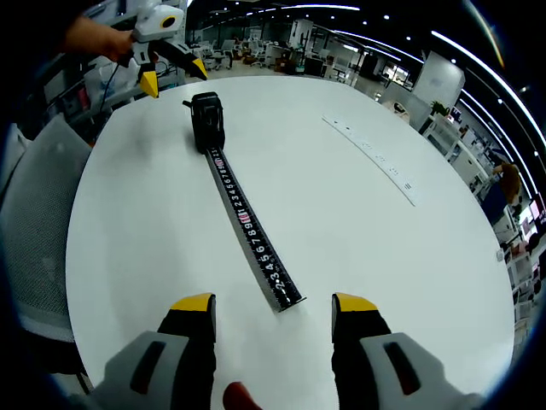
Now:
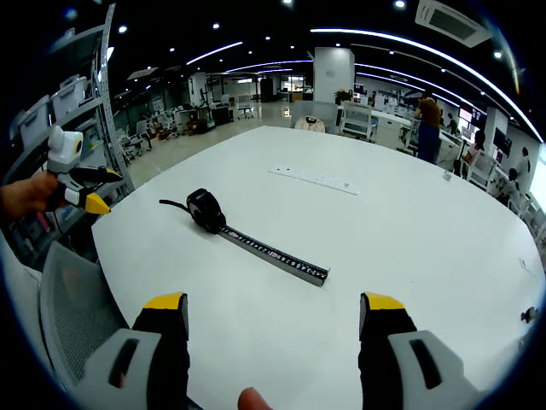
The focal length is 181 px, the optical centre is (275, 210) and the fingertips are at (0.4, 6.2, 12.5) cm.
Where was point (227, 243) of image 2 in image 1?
[206, 171]
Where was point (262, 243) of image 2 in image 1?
[243, 193]
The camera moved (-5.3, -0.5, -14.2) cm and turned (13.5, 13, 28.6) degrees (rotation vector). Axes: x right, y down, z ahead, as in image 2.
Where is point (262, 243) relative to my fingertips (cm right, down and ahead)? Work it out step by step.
Match in image 1: (243, 193)
Lens distortion: small
Without the rotation = (243, 193) rotated by (-13.5, -13, -28.6) degrees = (205, 264)
Shift in x = 205 - 262 = -57 px
Pixels from centre = 205 - 275 = -70 px
Depth = (focal length * move right - pixels from centre * move ahead) / shift = (181 * (-5.3) - (-70) * (-14.2)) / (-57) = (-959.3 - 994) / (-57) = -1953.3 / (-57) = 34.3 cm
Right of the camera ~ -2.6 cm
Down from the camera ~ 6.3 cm
From the fingertips = (right, down, depth) - fingertips = (-2.6, 6.3, 34.3) - (0.4, 6.2, 12.5) = (-3.0, 0.1, 21.8) cm
Would closing now pinch that exact spot? no
